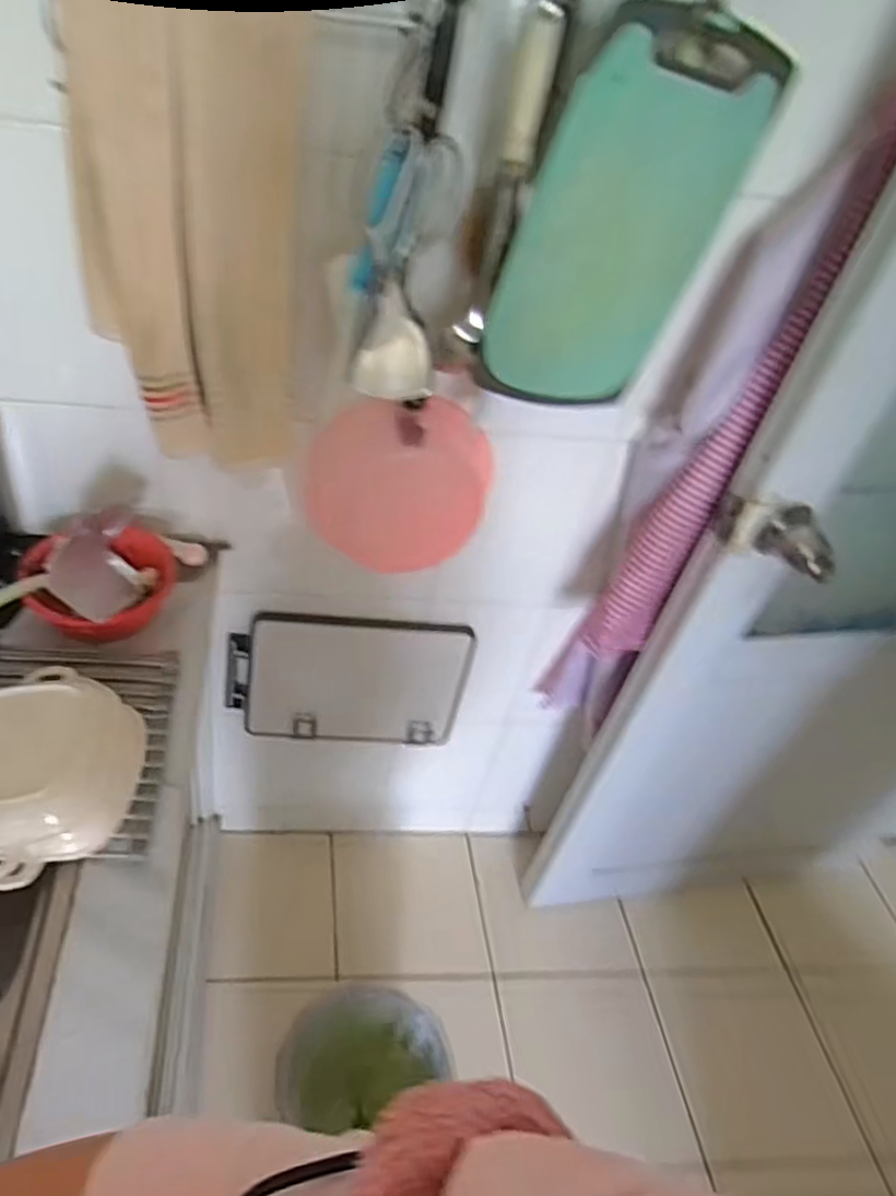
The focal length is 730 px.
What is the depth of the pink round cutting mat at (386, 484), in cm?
97.3
